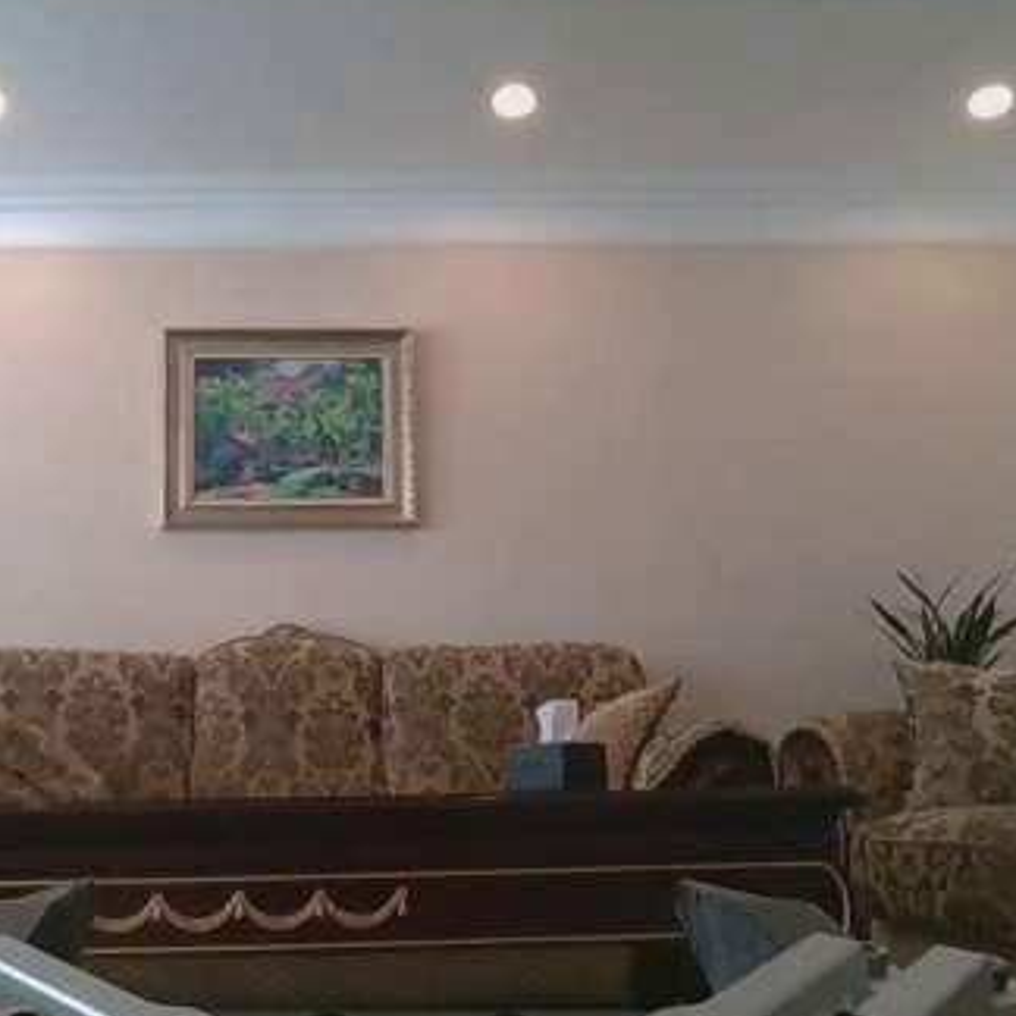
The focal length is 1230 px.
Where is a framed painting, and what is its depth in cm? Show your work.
Position in the image: (286, 424)
Edge pixels: (167, 428), (412, 428)
Span in pixels = 412 - 167 = 245 px
Physical span: about 77.2 cm
Depth = focal length * physical span / span in pixels = 1230 * 77.2 / 245 = 387.6 cm
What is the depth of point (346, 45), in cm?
330.5
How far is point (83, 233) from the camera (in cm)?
396.4
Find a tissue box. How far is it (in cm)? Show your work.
Position in the image: (572, 763)
Edge pixels: (508, 770), (605, 764)
Span in pixels = sqrt((605 - 508)^2 + (770 - 764)^2) = 97 px
Physical span: about 15.9 cm
Depth = focal length * physical span / span in pixels = 1230 * 15.9 / 97 = 201.6 cm
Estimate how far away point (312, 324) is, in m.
3.948
